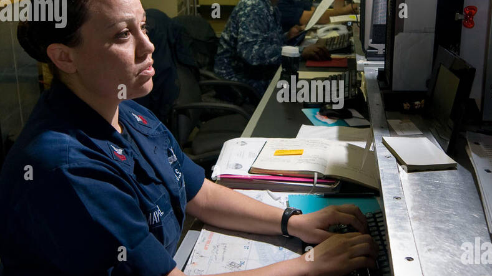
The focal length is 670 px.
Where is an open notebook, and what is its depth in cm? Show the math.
Pixel: (317, 159)
Edge pixels: (260, 154), (377, 166)
Size in pixels = sqrt((377 - 260)^2 + (166 - 154)^2) = 118 px
Real size: about 28.9 cm
Depth = focal length * real size / size in pixels = 670 * 28.9 / 118 = 164.1 cm
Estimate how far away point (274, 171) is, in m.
1.597
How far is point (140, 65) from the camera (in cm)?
123.3
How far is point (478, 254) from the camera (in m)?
0.976
